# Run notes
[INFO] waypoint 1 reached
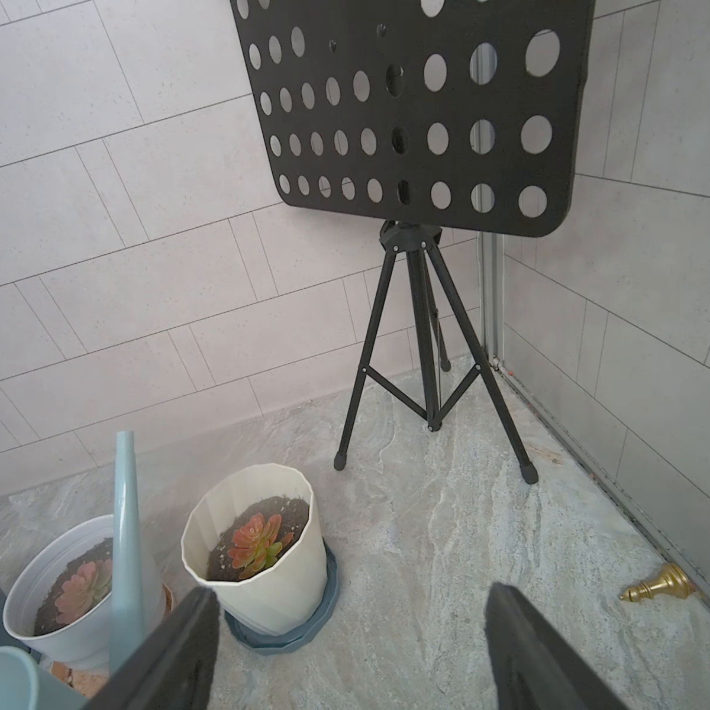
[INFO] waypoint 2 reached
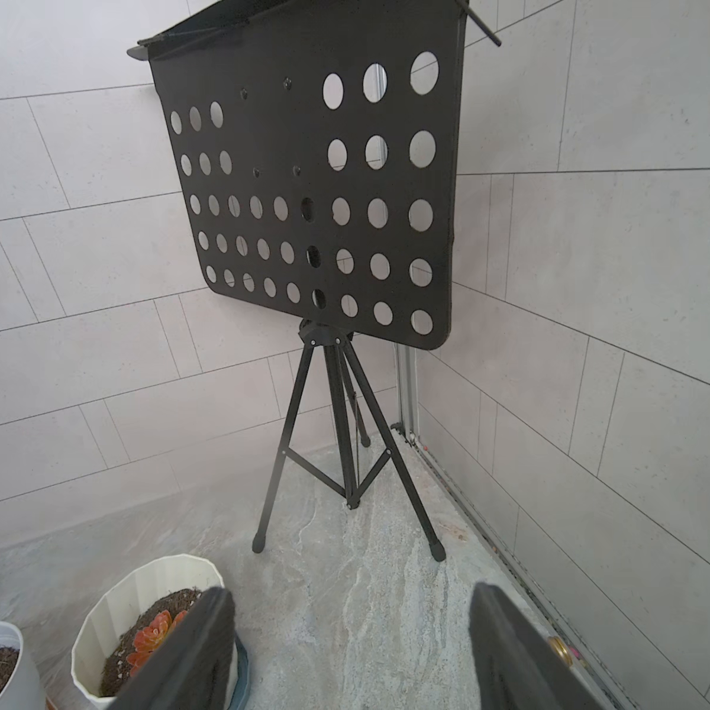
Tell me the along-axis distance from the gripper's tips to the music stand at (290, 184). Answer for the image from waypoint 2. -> Estimated 0.377 m.
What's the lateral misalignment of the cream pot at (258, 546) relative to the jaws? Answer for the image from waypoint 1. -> Roughly 0.101 m to the left for the cream pot at (258, 546).
